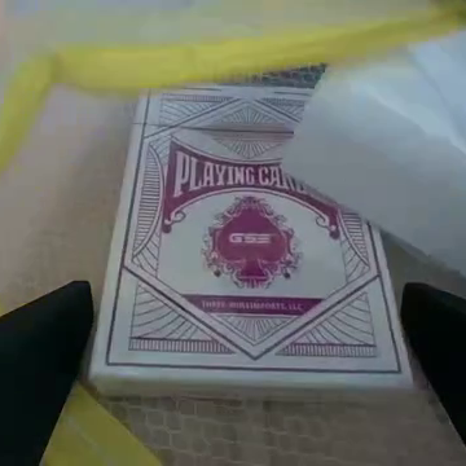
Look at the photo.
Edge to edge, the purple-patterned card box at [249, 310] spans 2.8 in.
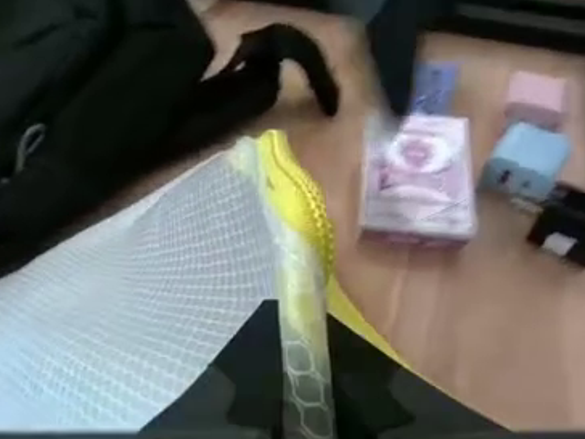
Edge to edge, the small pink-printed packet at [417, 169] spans 2.6 in.
